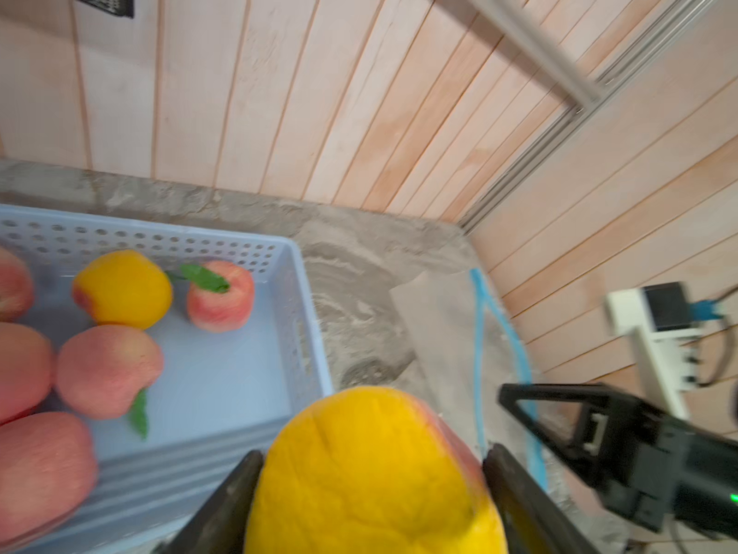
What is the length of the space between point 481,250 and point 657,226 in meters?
0.346

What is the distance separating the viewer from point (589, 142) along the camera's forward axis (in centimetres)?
61.8

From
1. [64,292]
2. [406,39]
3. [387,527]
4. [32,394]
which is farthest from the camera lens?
[406,39]

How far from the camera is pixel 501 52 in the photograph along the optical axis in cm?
48.4

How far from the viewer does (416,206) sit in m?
0.715

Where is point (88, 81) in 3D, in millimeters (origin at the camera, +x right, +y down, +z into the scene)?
(-290, -189, 331)

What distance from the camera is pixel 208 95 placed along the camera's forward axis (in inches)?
15.13

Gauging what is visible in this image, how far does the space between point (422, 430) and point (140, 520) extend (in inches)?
12.31

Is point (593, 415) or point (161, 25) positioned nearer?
point (593, 415)

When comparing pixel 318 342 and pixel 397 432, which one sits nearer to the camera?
pixel 397 432

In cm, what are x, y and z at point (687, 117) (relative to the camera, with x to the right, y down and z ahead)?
(53.5, -25.0, 51.3)

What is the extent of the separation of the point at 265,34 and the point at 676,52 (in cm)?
66.4

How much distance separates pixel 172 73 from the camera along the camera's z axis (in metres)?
0.353

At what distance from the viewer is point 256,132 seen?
44.5cm

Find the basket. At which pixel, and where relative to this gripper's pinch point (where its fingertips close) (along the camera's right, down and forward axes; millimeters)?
(297, 307), offset (-86, -18, 273)

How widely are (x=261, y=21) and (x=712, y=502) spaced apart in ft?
1.739

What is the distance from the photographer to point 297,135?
0.470 metres

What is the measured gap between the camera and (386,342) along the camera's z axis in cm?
49.1
